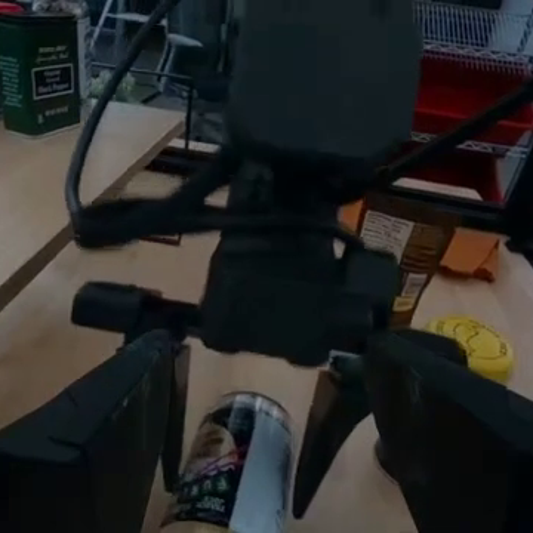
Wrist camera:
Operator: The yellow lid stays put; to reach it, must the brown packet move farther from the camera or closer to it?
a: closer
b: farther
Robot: a
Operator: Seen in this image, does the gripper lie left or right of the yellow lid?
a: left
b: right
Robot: a
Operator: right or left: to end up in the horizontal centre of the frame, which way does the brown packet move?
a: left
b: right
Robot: a
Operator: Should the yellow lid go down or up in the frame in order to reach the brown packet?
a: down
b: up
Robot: b
